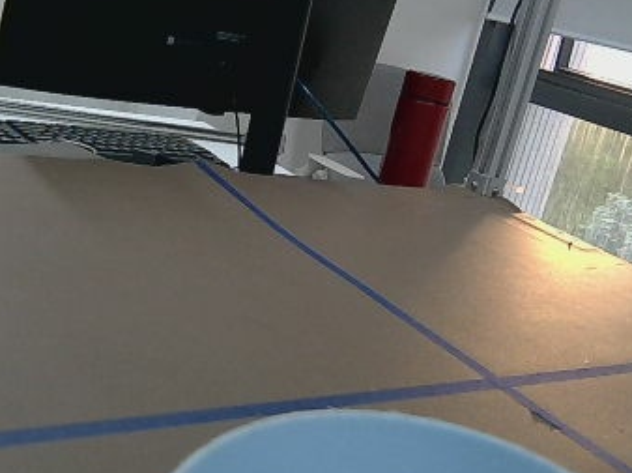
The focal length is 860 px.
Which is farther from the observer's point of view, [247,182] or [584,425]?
[247,182]

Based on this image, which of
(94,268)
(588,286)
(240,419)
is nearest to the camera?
(240,419)

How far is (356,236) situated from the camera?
730 mm

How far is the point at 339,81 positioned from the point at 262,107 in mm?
217

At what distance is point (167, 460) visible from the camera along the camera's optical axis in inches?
13.87

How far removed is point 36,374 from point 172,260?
0.19 m

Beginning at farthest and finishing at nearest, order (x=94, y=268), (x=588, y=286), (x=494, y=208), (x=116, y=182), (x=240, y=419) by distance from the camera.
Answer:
(x=494, y=208) > (x=588, y=286) > (x=116, y=182) > (x=94, y=268) > (x=240, y=419)

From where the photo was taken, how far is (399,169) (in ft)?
3.44

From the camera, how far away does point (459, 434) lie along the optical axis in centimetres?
18.8

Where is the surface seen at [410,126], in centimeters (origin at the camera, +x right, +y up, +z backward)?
(11.4, 13.4, -103.9)

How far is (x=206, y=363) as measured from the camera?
44.3 cm

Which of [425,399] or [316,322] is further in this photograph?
[316,322]

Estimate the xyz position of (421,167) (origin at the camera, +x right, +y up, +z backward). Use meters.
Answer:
(0.128, 0.084, -1.048)

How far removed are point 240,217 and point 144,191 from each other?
81 millimetres

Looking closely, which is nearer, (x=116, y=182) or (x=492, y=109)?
(x=116, y=182)

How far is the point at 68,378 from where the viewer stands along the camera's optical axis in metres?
0.39

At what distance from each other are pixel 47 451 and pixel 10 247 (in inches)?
8.40

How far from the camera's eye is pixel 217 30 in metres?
0.93

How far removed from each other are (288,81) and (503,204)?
0.973 feet

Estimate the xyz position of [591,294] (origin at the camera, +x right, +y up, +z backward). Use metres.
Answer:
(0.234, -0.049, -0.742)

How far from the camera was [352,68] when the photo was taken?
1.11 metres

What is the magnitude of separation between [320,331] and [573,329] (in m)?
0.22

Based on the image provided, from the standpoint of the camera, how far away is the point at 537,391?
516 millimetres
